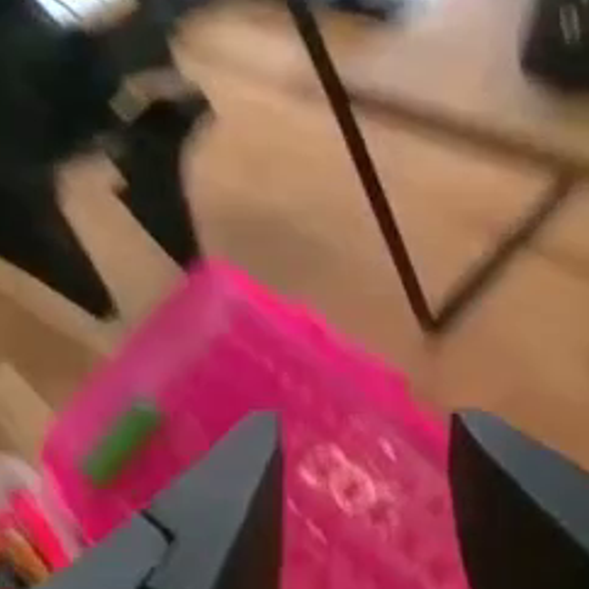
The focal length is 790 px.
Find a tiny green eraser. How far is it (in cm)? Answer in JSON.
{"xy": [137, 422], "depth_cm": 40.2}
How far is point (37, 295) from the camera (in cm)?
53.2
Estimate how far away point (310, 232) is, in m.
0.476
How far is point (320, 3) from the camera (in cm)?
66.5
